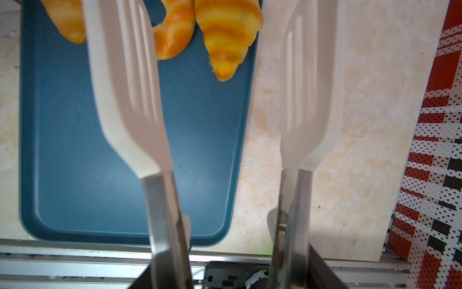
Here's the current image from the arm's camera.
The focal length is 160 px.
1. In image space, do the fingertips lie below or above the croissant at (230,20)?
below
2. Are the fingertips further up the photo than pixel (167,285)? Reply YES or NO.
YES
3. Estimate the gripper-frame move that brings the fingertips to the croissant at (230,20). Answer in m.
0.002 to the left, 0.118 up and 0.153 forward
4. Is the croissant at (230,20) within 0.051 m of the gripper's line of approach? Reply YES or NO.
NO
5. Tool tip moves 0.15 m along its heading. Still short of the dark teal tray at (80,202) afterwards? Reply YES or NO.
NO
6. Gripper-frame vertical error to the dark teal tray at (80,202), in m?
0.079 down
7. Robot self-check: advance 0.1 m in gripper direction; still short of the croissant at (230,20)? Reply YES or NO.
YES
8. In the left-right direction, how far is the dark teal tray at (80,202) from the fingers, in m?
0.204 to the left
